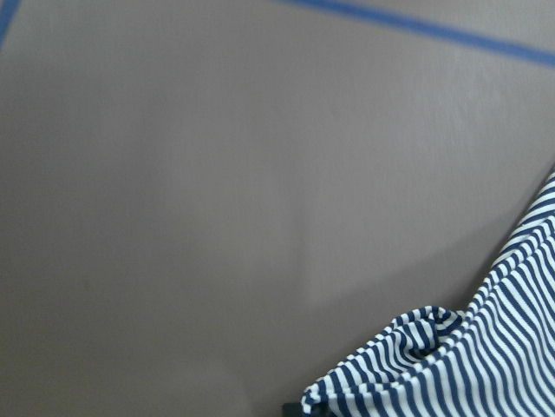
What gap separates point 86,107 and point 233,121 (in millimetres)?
84

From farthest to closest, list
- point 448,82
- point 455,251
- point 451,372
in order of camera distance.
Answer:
point 448,82 > point 455,251 > point 451,372

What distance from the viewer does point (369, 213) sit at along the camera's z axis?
22.4cm

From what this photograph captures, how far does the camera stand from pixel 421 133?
0.236 m

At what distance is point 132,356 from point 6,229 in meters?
0.096

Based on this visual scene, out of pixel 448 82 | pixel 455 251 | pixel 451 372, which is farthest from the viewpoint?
pixel 448 82

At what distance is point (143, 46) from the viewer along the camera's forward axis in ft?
0.781

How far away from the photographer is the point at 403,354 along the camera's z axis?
0.689ft

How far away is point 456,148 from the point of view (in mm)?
235

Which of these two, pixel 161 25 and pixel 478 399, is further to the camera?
pixel 161 25

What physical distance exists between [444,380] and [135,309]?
159mm

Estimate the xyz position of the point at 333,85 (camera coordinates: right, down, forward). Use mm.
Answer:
(33, -74, 238)

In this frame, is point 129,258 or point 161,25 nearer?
point 129,258

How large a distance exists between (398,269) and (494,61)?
0.144 m

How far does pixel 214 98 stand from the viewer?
0.766ft

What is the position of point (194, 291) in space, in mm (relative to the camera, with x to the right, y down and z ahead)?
(-43, 42, 210)

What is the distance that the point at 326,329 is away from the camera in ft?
0.692

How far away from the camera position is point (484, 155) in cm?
23.6

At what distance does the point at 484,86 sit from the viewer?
9.62 inches

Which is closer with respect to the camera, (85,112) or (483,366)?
(483,366)

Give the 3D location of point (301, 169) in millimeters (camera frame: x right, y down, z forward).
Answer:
(13, -23, 227)

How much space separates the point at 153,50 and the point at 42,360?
0.178 meters

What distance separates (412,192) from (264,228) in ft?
0.283
